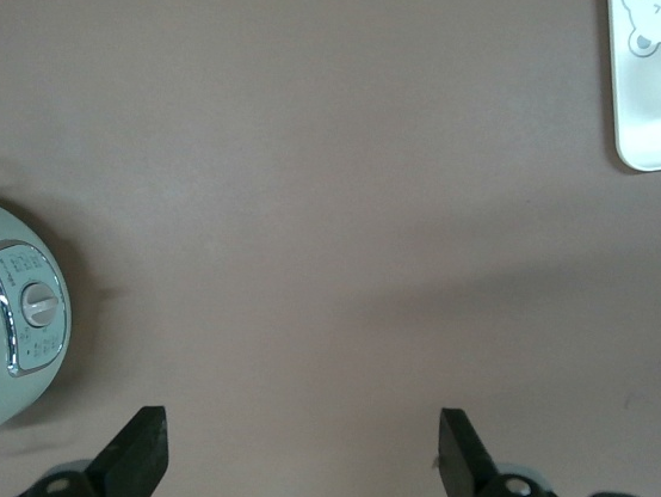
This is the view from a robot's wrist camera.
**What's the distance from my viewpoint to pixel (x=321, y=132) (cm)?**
Approximately 48.4 centimeters.

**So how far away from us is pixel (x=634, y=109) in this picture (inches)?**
Approximately 18.9 inches.

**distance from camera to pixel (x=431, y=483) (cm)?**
Approximately 52.5 centimeters.

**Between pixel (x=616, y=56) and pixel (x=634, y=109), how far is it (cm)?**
Approximately 5.7 centimeters.

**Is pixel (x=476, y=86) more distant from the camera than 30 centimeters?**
Yep.

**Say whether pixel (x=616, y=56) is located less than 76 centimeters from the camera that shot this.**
Yep.

